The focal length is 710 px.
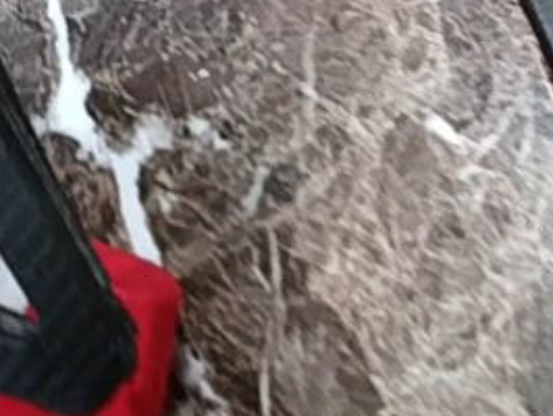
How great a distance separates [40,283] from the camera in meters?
0.099

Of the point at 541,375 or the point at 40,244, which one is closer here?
the point at 40,244

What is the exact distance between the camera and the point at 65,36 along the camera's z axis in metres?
0.185

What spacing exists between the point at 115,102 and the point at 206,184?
0.035 m

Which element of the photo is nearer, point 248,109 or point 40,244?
point 40,244

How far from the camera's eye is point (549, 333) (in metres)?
0.130

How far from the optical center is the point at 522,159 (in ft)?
0.461

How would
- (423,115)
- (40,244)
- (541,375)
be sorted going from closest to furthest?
(40,244) → (541,375) → (423,115)

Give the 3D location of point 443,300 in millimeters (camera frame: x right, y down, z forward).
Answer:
(33, 18, 138)

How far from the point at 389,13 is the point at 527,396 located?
0.086 m

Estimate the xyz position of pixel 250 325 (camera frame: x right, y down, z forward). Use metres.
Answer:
(-0.005, 0.024, 0.148)

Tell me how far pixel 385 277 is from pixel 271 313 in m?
0.025

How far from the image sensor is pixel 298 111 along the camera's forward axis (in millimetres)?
158

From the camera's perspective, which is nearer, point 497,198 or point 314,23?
point 497,198

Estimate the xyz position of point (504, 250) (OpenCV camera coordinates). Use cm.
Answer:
(4.5, 0.8, 13.7)

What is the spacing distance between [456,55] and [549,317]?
58mm

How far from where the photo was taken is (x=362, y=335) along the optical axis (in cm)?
14.1

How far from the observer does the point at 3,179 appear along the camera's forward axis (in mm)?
94

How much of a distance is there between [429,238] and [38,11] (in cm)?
12.6

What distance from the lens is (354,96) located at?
0.155m

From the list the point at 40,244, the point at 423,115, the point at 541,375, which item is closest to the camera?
the point at 40,244

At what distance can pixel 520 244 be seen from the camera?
0.136m

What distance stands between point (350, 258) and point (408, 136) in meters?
0.028
